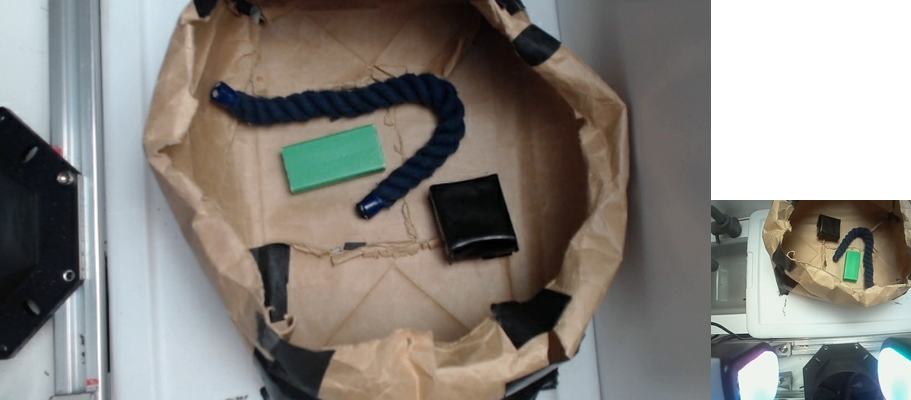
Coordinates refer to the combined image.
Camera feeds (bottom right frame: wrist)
measured depth of the black box @ (829,228) (cm): 27.0
the black box @ (829,228) breadth (cm): 4.8
